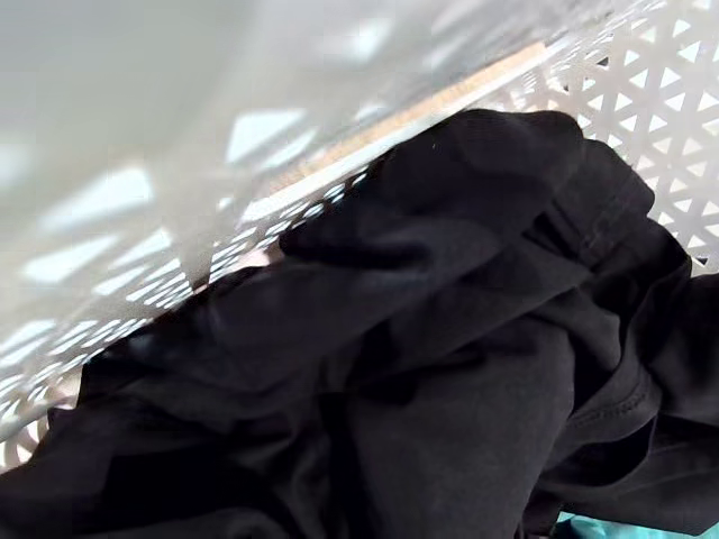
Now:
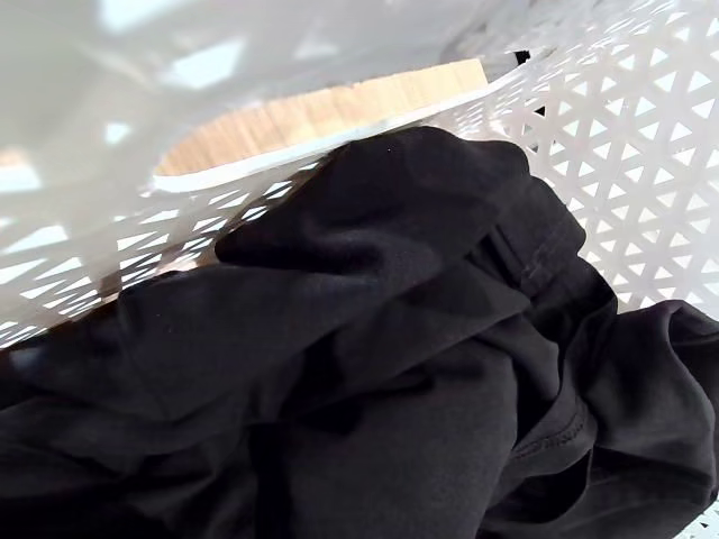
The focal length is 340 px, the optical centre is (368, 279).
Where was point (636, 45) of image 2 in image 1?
out of view
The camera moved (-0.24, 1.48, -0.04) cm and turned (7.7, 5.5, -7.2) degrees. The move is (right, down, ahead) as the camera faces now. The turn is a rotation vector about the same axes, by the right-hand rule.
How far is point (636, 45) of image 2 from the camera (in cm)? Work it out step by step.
Same point in image 1: out of view, so can't triangulate
Depth ~ 15.2 cm
